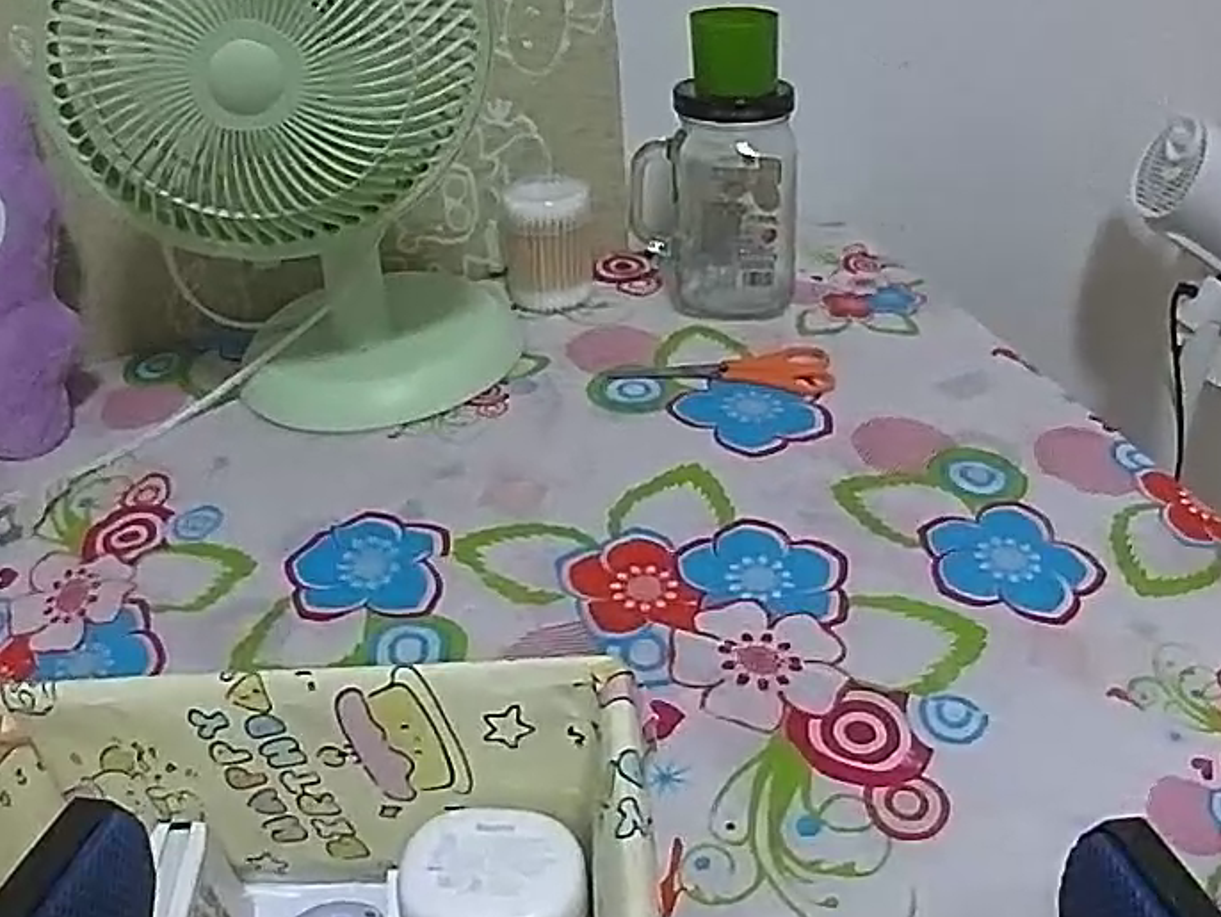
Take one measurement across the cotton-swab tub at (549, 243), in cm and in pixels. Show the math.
Real span ≈ 8.7 cm
Edges: (545, 177), (545, 312)
Span in the image = 312 - 177 = 135 px
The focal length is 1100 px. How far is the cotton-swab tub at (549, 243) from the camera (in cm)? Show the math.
Distance = focal length · real span / span in the image = 1100 · 8.7 / 135 = 70.9 cm
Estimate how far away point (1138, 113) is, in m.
0.842
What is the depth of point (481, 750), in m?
0.298
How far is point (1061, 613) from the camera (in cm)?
43.2
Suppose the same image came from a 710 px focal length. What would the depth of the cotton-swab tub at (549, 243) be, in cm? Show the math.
Distance = focal length · real span / span in the image = 710 · 8.7 / 135 = 45.8 cm
